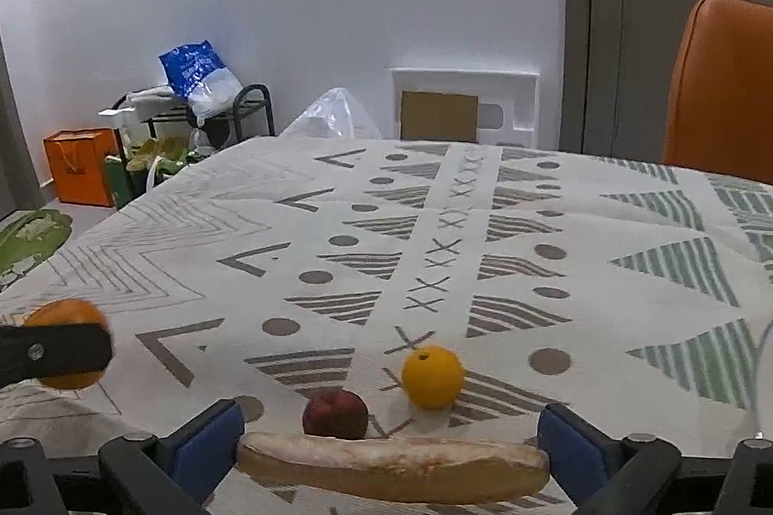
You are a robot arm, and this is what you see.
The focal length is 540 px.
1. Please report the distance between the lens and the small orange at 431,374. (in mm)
~216 mm.
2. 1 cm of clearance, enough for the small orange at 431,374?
No.
